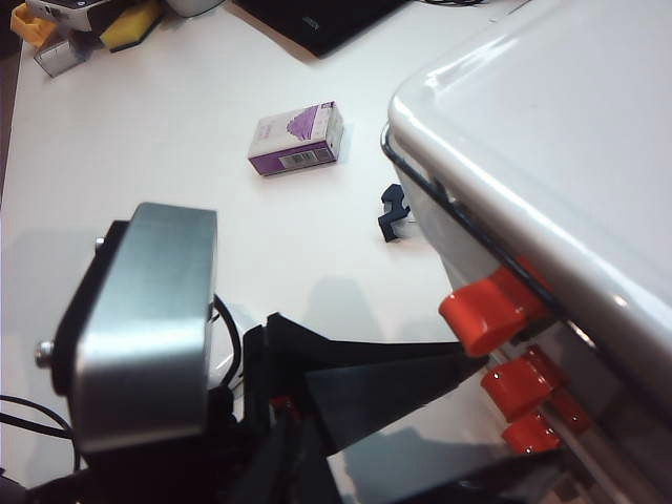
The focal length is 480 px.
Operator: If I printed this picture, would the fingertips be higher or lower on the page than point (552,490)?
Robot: Higher.
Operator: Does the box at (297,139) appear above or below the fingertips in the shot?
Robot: Above.
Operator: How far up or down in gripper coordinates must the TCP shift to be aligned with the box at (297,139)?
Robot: Down by 1.8 inches.
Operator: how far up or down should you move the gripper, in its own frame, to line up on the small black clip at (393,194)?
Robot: Down by 2.2 inches.
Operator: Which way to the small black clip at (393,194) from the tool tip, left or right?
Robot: Right.
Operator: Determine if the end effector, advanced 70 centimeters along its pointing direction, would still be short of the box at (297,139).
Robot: No.
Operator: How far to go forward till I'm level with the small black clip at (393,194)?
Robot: Approximately 9.3 inches.
